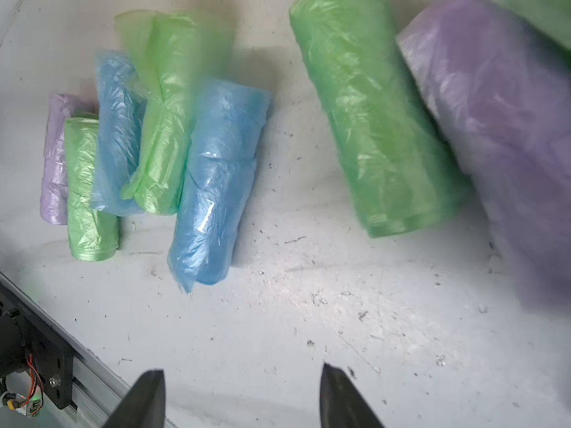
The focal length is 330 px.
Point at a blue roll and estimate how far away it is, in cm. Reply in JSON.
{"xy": [234, 106], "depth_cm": 16.5}
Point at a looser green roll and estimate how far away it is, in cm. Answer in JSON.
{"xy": [408, 183], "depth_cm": 12.2}
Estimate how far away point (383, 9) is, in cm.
13.0
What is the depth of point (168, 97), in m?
0.18
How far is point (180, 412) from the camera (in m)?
0.25
